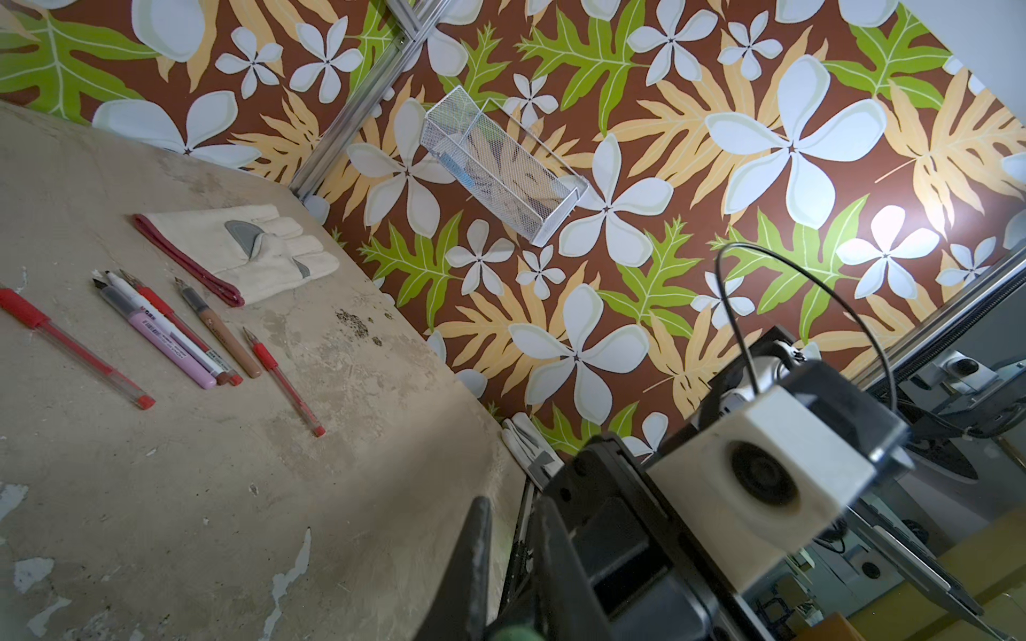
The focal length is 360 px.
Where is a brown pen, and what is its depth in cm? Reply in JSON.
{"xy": [194, 299], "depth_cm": 35.6}
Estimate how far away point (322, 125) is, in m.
0.725
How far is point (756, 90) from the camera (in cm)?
61.8
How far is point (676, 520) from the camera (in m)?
0.150
